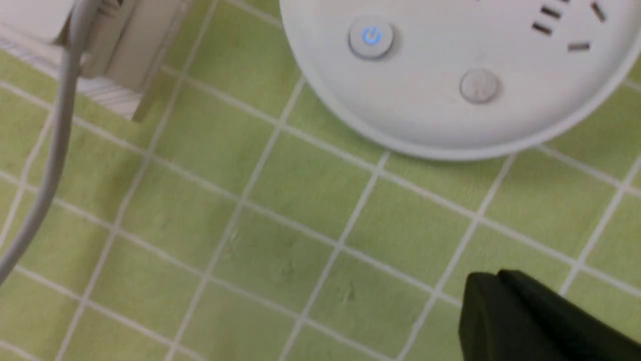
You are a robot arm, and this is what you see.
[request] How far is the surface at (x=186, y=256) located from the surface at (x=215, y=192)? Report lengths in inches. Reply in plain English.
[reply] From the surface at (x=186, y=256) to the surface at (x=215, y=192) it is 1.3 in.
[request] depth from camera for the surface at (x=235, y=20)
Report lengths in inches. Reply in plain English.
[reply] The range from the camera to the surface at (x=235, y=20) is 7.7 in.
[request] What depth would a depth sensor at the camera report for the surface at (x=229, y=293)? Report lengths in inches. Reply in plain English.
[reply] The surface at (x=229, y=293) appears at a camera distance of 8.3 in.
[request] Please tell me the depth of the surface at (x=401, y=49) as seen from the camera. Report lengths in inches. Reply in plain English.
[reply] The surface at (x=401, y=49) sits 6.4 in from the camera.
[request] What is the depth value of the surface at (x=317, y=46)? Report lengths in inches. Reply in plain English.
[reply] The distance from the camera to the surface at (x=317, y=46) is 6.6 in.
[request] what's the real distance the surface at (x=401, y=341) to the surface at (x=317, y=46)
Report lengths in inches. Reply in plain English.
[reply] The distance separating the surface at (x=401, y=341) and the surface at (x=317, y=46) is roughly 5.3 in.
